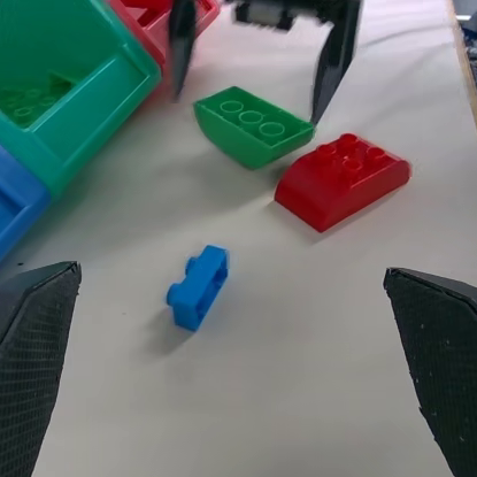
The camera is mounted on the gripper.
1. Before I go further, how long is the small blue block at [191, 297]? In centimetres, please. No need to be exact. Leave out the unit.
3
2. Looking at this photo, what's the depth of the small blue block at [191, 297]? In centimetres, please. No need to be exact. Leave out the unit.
16
